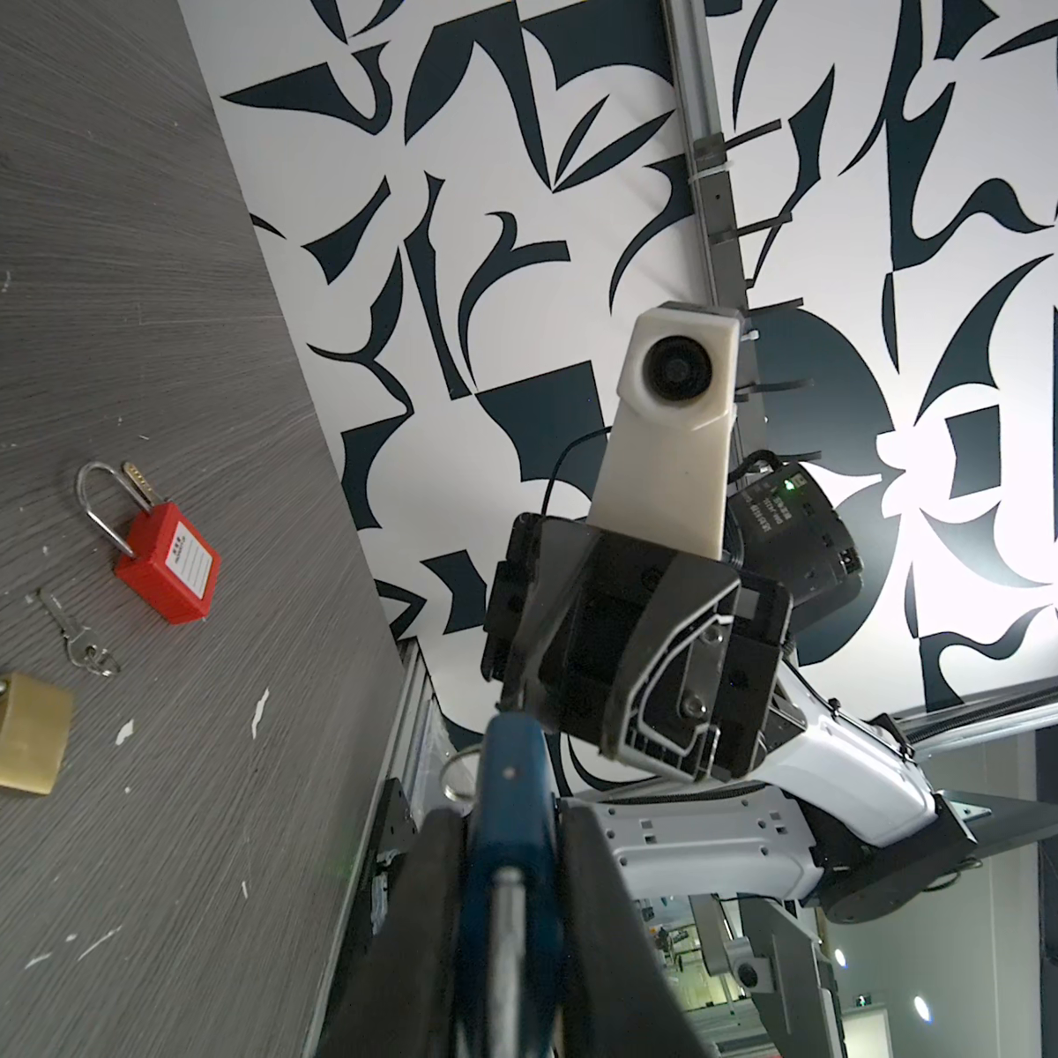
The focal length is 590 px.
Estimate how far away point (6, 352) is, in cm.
24.8
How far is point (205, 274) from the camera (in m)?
0.442
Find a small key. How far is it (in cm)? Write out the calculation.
Pixel: (86, 651)
Edge pixels: (38, 595), (106, 675)
Span in the image = sqrt((106 - 38)^2 + (675 - 595)^2) = 105 px
Actual span ≈ 4.1 cm
Depth = focal length * actual span / span in the image = 590 * 4.1 / 105 = 23.0 cm
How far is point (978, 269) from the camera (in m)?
0.635
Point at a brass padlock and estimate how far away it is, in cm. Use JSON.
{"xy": [16, 755], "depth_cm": 20.2}
